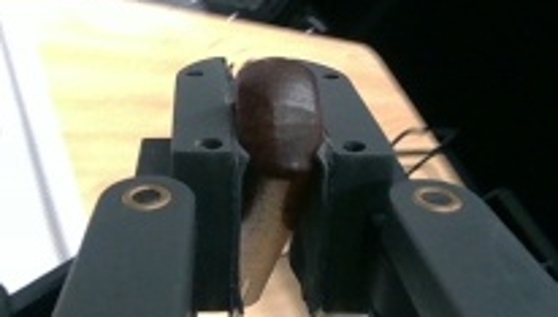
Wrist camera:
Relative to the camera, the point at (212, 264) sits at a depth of 3.4 inches.
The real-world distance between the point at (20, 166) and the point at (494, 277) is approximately 14.1 inches.
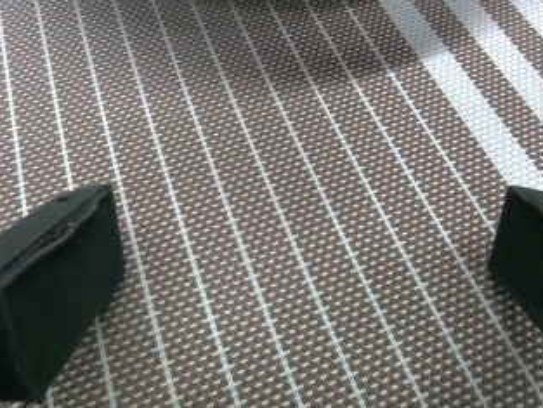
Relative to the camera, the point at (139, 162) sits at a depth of 4.3 inches.
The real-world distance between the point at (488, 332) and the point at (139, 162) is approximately 4.0 inches.
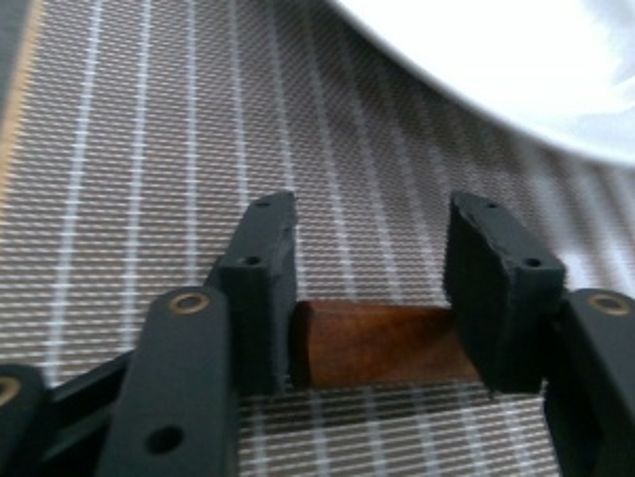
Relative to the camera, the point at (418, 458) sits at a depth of 4.0 inches.
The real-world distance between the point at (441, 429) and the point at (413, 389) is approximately 0.4 inches.
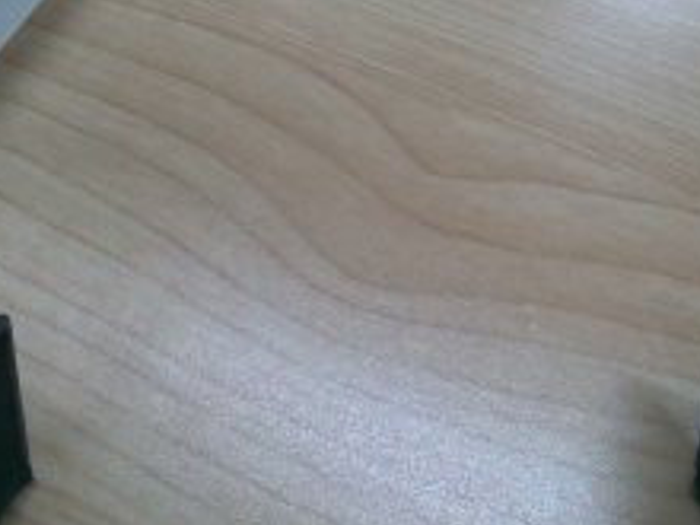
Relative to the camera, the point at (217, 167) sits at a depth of 5.8 inches.
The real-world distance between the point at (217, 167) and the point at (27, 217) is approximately 1.6 inches.
